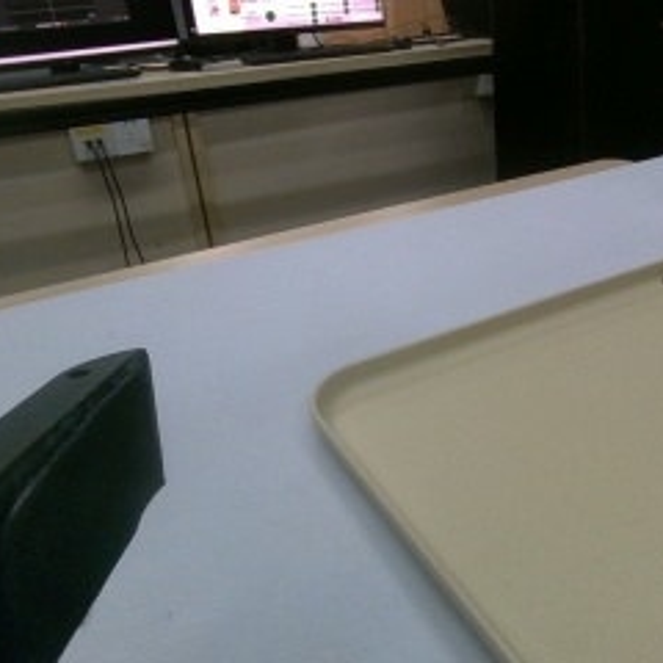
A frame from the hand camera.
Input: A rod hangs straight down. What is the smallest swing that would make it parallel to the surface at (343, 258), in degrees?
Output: 90
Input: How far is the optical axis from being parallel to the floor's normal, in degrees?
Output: 61
